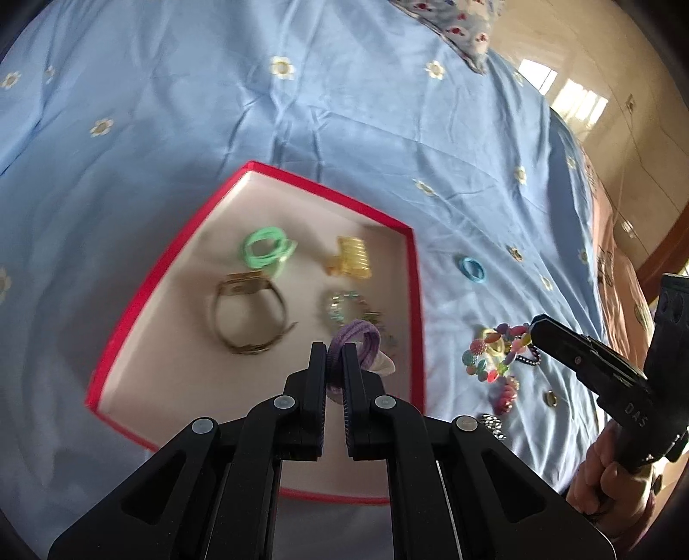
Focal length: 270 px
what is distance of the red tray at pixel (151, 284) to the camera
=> Approximately 6.0 inches.
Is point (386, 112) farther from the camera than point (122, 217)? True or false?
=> True.
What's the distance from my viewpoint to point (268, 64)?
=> Approximately 12.3 inches.
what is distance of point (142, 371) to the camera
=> Approximately 5.4 inches.
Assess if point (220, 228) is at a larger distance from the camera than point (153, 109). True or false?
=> False.
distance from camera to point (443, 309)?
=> Approximately 10.9 inches.
